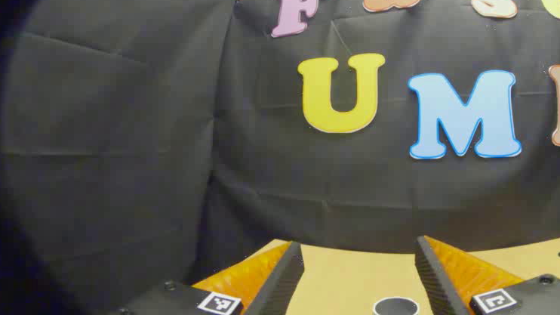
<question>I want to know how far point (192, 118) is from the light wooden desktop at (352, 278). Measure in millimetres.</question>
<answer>Looks like 804 millimetres.</answer>
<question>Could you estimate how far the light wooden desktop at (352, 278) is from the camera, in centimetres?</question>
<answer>That's 58.5 centimetres.</answer>
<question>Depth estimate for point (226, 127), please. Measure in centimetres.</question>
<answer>Close to 91.8 centimetres.</answer>
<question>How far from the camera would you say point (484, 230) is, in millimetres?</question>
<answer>525 millimetres.</answer>
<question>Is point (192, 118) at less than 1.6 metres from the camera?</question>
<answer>yes</answer>
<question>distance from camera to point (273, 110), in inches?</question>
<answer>Estimated at 32.9 inches.</answer>
